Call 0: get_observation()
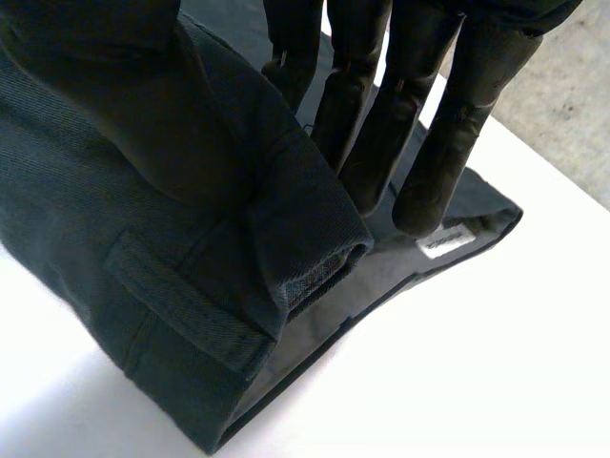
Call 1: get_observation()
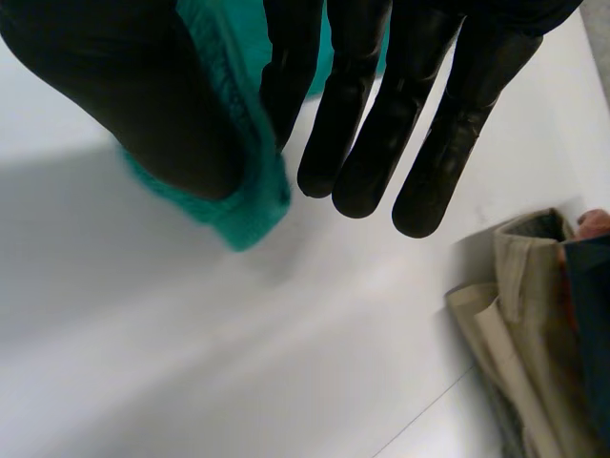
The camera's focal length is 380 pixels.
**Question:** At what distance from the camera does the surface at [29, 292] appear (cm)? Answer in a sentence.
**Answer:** It's about 16.4 cm away.

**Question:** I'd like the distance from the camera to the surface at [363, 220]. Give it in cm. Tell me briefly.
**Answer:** Looks like 27.1 cm.

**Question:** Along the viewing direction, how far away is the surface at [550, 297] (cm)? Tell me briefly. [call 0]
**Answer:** Looks like 30.4 cm.

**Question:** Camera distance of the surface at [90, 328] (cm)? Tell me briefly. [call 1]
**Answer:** 17.4 cm, roughly.

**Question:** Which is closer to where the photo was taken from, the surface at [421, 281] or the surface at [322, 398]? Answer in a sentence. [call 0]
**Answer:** The surface at [322, 398] is nearer.

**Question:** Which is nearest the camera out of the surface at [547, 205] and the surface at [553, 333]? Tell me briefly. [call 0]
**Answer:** Closer: the surface at [553, 333]

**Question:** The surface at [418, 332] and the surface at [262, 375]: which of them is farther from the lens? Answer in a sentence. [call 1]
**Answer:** I'd go with the surface at [418, 332].

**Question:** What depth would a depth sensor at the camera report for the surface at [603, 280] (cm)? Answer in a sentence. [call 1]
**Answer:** Its depth is about 19.9 cm.

